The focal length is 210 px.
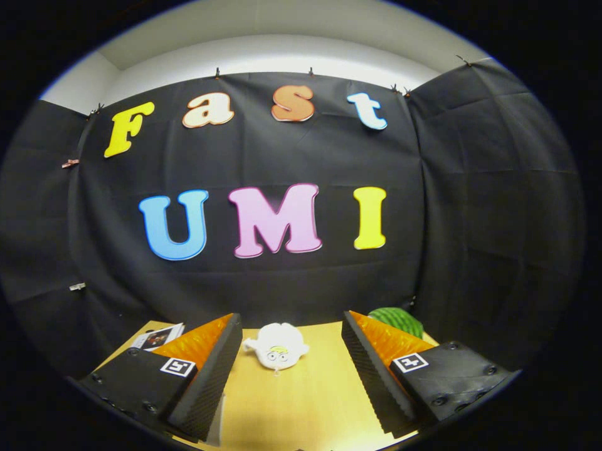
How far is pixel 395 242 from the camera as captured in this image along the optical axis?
942 millimetres

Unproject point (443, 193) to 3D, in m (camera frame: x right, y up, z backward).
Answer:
(0.693, 0.184, -0.822)

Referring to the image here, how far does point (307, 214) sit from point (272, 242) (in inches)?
7.65

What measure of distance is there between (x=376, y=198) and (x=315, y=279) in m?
0.506

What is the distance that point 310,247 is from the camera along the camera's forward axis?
0.862 meters

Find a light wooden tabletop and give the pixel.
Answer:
(294, 401)

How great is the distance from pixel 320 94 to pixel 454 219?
94.4 centimetres

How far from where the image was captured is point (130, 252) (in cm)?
69.5

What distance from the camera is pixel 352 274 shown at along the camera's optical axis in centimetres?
90.5

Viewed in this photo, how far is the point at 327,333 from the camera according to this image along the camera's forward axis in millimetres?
651

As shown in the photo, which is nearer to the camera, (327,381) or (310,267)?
(327,381)

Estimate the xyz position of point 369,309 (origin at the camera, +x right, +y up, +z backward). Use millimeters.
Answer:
(357, -494, -941)

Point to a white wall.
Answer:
(274, 56)

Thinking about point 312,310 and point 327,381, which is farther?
point 312,310

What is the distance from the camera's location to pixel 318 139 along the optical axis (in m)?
0.835

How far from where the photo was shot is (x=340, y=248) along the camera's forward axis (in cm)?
88.7

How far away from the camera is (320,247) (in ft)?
2.850

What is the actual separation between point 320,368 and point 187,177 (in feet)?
3.049
